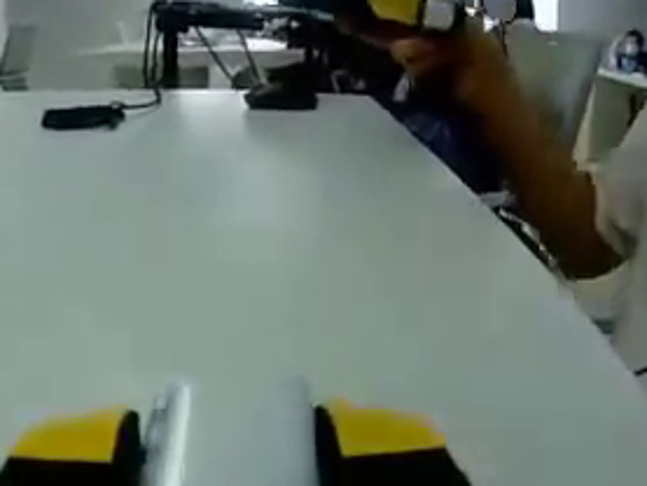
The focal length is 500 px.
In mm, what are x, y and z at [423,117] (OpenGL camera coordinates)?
(198, 232, -912)

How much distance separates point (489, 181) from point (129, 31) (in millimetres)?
3251

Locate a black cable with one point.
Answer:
[82, 115]

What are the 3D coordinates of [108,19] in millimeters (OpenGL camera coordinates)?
(-2044, 2178, -4114)

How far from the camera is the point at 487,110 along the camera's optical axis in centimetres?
43.1

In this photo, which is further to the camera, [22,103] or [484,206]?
[22,103]

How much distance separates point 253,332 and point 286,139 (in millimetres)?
310

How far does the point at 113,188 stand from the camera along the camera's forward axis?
0.311 m

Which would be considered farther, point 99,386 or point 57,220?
point 57,220

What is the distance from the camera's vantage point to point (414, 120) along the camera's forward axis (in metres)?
0.921

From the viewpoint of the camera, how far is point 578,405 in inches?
5.89

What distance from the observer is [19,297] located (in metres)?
0.178

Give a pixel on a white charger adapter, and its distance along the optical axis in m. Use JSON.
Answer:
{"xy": [227, 484], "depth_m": 0.078}

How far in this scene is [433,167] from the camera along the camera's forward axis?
403 mm

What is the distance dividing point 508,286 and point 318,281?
0.092m

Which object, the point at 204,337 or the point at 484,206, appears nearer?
the point at 204,337

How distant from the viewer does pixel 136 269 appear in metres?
0.214

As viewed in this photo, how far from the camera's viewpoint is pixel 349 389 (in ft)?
0.517

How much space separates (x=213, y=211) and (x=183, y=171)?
0.279 feet
